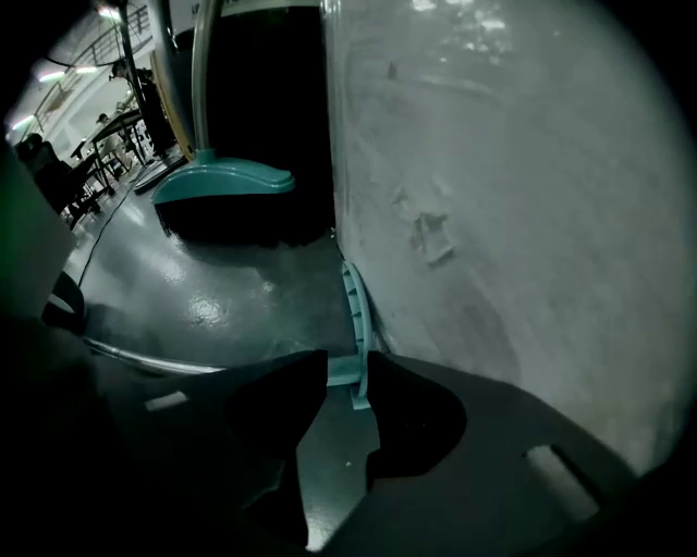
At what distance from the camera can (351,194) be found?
0.117m

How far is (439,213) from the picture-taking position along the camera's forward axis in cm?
5.1

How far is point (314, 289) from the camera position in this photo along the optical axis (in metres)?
0.181

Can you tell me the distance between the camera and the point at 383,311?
0.120 meters

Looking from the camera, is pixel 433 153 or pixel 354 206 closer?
pixel 433 153

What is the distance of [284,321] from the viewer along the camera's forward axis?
159 mm

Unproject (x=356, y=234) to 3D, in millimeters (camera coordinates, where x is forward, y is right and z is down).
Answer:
(131, 6, -30)

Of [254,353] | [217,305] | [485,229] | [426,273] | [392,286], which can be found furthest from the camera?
[217,305]

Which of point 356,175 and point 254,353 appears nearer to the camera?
point 356,175

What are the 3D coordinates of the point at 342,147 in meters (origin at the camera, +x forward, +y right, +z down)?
(0.103, -0.005, -0.091)

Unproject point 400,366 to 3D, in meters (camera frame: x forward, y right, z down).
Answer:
(0.071, 0.025, 0.046)

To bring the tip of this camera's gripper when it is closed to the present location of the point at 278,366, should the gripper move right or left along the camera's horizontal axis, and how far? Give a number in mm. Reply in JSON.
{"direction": "left", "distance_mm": 25}

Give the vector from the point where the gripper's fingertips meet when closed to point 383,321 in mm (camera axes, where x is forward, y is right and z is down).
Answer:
(22, 35, -12)

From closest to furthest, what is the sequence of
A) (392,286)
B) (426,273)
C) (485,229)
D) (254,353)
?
(485,229) → (426,273) → (392,286) → (254,353)

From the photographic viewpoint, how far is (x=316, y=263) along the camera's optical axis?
0.201 m

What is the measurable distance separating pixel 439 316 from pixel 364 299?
82 millimetres

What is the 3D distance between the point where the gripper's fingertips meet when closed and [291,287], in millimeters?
101

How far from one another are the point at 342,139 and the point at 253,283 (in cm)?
17.5

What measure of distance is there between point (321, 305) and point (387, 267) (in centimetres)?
9.8

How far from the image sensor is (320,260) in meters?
0.204

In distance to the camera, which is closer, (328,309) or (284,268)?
(328,309)

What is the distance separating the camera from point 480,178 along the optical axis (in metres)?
0.032

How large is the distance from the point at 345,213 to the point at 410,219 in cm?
8.5

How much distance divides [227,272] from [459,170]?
0.243 m

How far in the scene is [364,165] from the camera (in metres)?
0.086

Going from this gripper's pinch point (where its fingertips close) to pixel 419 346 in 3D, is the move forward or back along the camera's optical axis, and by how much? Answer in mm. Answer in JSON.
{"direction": "back", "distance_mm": 23}

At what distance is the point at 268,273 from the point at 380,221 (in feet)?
0.513
